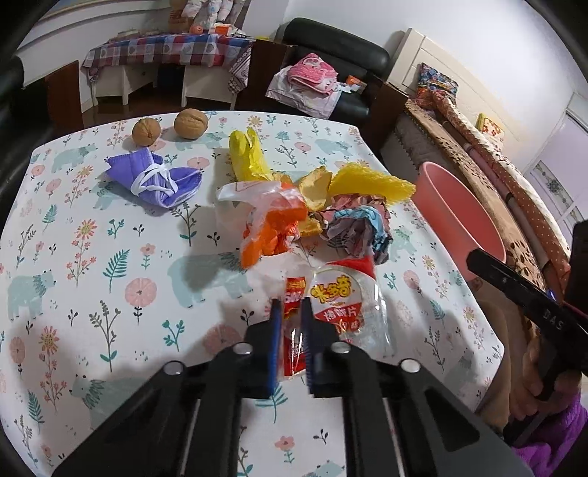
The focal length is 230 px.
**Question:** The surface at x=235, y=299 vs the surface at x=159, y=120, which is nearer the lens?
**Answer:** the surface at x=235, y=299

**Question:** Say whether the surface at x=243, y=118 sits closer to the lens than the surface at x=379, y=280 does.
**Answer:** nope

**Question:** What's the distance to the surface at x=337, y=267 from the camera position?
**Answer:** about 145 mm

**Question:** how far away is the surface at x=459, y=291 from the camera in this shot
**Answer:** about 210 mm

